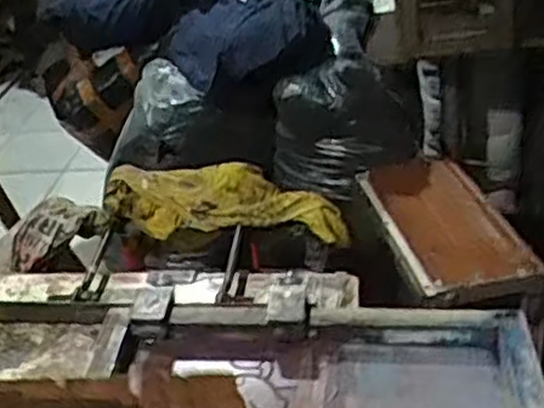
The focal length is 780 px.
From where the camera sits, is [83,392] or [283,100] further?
[283,100]

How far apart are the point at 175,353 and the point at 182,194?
338 mm

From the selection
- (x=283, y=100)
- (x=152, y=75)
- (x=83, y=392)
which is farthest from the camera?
(x=152, y=75)

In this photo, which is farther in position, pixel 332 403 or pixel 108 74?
pixel 108 74

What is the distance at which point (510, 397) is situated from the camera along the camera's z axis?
954mm

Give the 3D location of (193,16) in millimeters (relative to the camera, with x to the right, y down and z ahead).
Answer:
(-203, -486, 2006)

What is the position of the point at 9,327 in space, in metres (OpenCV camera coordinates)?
(-0.396, 0.186, 1.153)

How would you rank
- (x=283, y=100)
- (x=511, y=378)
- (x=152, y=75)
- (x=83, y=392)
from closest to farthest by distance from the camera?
(x=83, y=392) < (x=511, y=378) < (x=283, y=100) < (x=152, y=75)

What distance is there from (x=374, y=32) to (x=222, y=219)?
36.38 inches

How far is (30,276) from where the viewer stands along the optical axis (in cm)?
127.0

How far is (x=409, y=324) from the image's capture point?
3.476 feet

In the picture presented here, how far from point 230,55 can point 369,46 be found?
386mm

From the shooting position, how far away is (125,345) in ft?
3.535

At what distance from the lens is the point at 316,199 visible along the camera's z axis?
1329mm

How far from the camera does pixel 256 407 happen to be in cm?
97.7

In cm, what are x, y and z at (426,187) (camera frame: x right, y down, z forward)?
(32.8, -3.5, 167.2)

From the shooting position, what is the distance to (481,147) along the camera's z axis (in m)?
2.616

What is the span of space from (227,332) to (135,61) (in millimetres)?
1331

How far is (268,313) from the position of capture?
1.084 metres

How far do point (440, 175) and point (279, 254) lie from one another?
529 millimetres

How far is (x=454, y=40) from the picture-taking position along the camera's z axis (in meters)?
1.783

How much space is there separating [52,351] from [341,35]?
1.097m

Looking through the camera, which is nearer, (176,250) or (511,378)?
(511,378)
